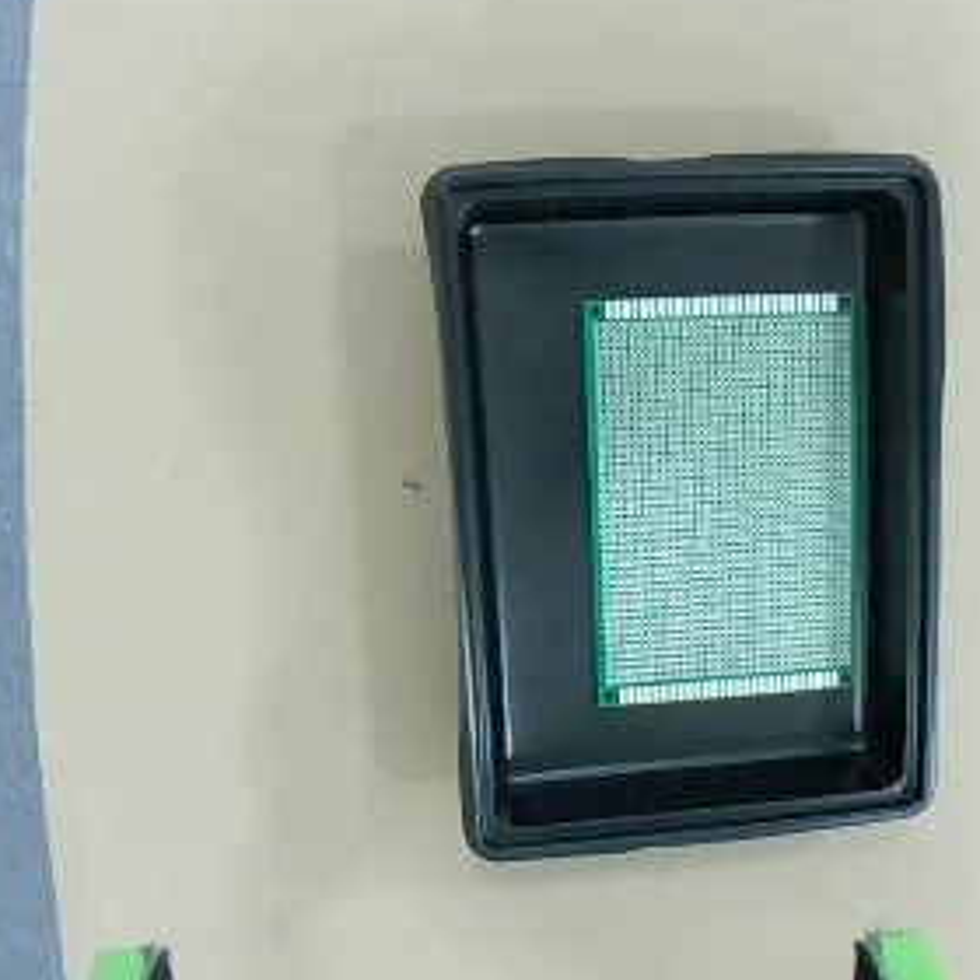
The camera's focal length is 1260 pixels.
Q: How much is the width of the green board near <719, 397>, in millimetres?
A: 79 mm
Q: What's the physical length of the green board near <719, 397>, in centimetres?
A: 12 cm
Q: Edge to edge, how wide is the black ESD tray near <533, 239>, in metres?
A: 0.13 m
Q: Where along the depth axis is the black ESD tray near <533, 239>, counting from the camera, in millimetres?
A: 338 mm
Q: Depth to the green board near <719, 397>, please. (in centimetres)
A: 35 cm
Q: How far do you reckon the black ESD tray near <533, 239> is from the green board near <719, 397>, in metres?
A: 0.07 m
